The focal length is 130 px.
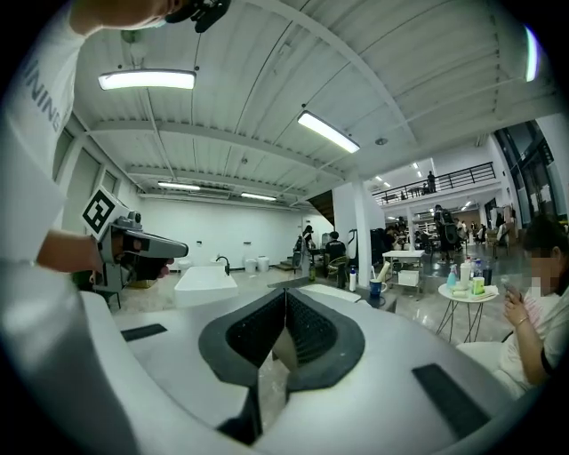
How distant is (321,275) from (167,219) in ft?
18.104

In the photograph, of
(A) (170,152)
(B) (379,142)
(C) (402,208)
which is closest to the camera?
(B) (379,142)

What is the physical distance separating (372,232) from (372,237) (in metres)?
0.149

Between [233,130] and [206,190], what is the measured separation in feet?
9.196

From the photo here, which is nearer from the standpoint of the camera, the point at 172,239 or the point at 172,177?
the point at 172,177

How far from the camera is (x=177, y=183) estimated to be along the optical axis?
9.563ft

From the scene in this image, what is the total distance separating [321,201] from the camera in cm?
490.3

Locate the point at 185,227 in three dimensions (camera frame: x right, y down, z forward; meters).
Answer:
(-3.608, 0.125, 4.166)

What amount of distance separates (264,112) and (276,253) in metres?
5.055

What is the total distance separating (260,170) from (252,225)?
2.654 m

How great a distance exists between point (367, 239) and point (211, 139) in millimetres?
3608

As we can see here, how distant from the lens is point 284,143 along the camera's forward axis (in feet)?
7.533

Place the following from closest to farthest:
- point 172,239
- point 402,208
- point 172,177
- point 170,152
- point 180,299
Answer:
point 180,299 → point 170,152 → point 172,177 → point 172,239 → point 402,208

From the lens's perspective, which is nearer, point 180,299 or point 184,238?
point 180,299

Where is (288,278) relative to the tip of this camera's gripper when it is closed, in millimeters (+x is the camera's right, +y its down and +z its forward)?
(74, 1583, 3720)

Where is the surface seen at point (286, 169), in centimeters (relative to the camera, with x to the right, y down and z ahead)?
(1.2, -137.9, 327.5)

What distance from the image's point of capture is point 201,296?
50.53 inches

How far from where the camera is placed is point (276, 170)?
10.786ft

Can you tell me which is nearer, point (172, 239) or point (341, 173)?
point (341, 173)

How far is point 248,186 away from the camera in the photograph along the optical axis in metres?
3.759

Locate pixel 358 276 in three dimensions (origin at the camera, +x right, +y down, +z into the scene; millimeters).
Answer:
(1671, 1230, 2771)

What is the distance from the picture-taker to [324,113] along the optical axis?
1.585 metres

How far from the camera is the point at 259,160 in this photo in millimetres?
2830

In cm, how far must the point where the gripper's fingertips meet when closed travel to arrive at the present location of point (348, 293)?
88.8

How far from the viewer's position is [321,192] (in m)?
4.142

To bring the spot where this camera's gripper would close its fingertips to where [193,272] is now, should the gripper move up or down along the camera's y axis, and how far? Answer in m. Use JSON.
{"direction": "down", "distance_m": 0.805}

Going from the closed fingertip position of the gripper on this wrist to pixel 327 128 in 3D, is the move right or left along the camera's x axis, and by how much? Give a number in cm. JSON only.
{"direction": "right", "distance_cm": 55.7}
